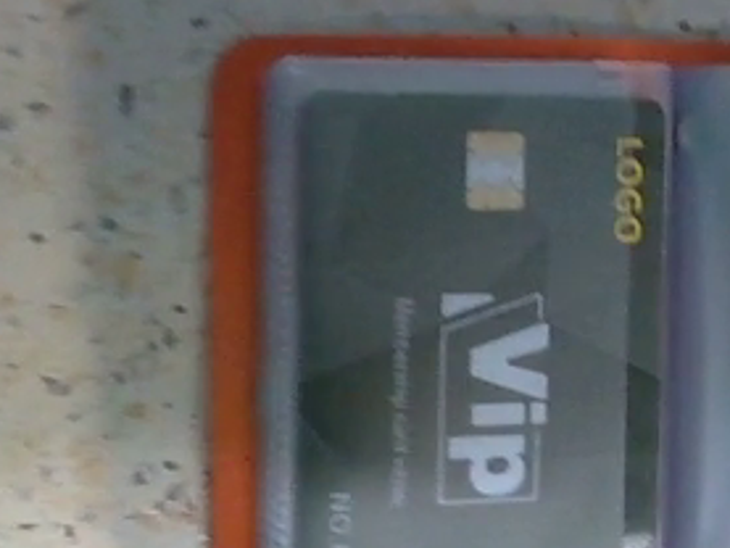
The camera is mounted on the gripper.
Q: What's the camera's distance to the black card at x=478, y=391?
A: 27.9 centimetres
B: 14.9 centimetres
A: B
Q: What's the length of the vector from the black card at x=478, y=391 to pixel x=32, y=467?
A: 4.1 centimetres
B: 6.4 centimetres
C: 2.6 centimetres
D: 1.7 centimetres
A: B
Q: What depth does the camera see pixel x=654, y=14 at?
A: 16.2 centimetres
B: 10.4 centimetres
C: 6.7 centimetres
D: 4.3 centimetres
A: A
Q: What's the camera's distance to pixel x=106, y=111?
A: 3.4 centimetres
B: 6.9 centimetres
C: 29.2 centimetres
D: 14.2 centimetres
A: D
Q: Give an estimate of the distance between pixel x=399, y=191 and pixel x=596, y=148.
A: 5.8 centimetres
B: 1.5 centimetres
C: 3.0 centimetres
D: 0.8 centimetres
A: C
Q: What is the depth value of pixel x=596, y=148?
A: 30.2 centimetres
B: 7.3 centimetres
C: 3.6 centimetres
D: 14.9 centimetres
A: D
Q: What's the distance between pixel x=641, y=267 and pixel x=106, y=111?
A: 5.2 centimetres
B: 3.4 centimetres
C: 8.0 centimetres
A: C
